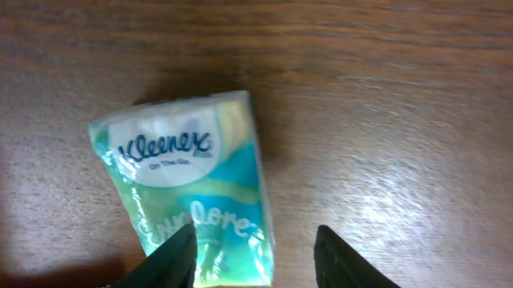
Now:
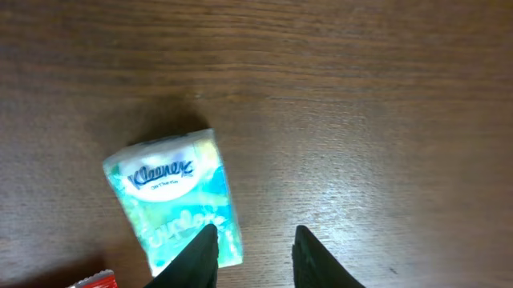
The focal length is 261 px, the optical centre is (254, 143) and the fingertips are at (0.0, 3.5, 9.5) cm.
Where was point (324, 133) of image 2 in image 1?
[420, 133]
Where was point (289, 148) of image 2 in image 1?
[365, 152]
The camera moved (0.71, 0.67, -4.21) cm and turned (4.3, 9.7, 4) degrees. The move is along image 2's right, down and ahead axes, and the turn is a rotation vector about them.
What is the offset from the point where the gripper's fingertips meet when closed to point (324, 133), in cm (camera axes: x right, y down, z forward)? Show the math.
Same point in image 1: (420, 133)
Lens distortion: small
Without the rotation = (420, 133) rotated by (-4.3, -9.7, -4) degrees = (363, 144)
Parallax in x = 363 - 324 = 39 px
Pixels from centre = 363 - 254 = 109 px
Depth = (focal length * move right - pixels from centre * move ahead) / parallax = (261 * 0.71 - 109 * (-4.21)) / 39 = (185.31 - (-458.89)) / 39 = 644.2 / 39 = 16.5 cm
Right of the camera = (x - centre x) * depth / focal length = (324 - 254) * 16.5 / 261 = 4.4 cm
Down from the camera = (y - centre y) * depth / focal length = (133 - 143) * 16.5 / 261 = -0.6 cm
Offset = (right, down, depth) - fingertips = (4.4, -0.6, 16.5) - (0.0, 3.5, 9.5) = (4.4, -4.1, 7.0) cm
If I closed now, would that point be between the fingertips? no
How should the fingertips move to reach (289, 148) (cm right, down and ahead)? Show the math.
Same point in image 1: (365, 152)
Lens distortion: small
Without the rotation = (365, 152) rotated by (-4.3, -9.7, -4) degrees = (317, 165)
Parallax in x = 317 - 289 = 28 px
Pixels from centre = 317 - 254 = 63 px
Depth = (focal length * move right - pixels from centre * move ahead) / parallax = (261 * 0.71 - 63 * (-4.21)) / 28 = (185.31 - (-265.23)) / 28 = 450.54 / 28 = 16.1 cm
Right of the camera = (x - centre x) * depth / focal length = (289 - 254) * 16.1 / 261 = 2.2 cm
Down from the camera = (y - centre y) * depth / focal length = (148 - 143) * 16.1 / 261 = 0.3 cm
Offset = (right, down, depth) - fingertips = (2.2, 0.3, 16.1) - (0.0, 3.5, 9.5) = (2.2, -3.2, 6.6) cm
If I closed now, would that point be between the fingertips? no
